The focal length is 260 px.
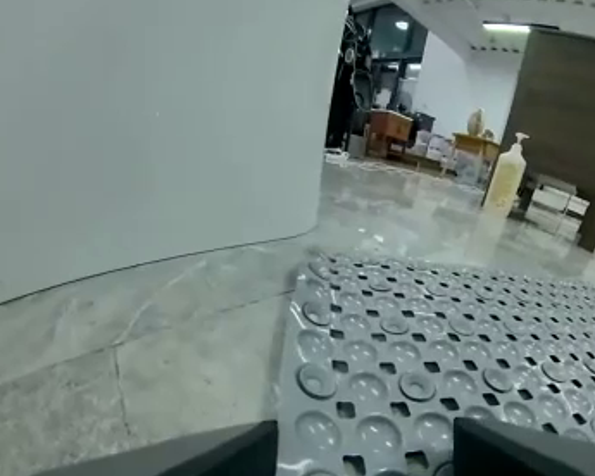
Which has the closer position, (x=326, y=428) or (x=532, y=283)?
(x=326, y=428)

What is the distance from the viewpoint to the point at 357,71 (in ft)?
8.729

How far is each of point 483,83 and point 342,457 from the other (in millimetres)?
6780

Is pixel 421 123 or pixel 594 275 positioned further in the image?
pixel 421 123

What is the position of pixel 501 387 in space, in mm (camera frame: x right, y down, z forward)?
(115, 84, 103)

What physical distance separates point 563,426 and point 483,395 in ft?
0.178

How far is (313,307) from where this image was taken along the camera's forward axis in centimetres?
17.7

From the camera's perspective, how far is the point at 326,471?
7.3 cm

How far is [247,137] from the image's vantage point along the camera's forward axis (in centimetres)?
26.4

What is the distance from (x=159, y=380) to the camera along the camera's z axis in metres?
0.123

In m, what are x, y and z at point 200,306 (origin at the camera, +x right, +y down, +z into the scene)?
(-0.071, 0.046, 0.186)

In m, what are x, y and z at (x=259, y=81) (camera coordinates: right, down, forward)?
(-0.041, -0.149, 0.250)

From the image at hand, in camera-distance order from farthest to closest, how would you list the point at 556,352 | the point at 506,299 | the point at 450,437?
the point at 506,299, the point at 556,352, the point at 450,437

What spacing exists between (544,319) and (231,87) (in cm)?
36.5

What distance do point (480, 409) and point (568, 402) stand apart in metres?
0.073

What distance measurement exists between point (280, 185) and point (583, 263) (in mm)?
715

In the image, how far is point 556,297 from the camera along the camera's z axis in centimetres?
20.9

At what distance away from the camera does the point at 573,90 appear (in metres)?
0.542

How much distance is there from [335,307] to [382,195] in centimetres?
56.5

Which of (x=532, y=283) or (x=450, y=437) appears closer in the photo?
(x=450, y=437)

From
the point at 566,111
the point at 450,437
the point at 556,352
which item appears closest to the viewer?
the point at 450,437

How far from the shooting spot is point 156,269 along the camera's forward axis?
23.6cm

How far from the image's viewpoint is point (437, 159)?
4.886 m
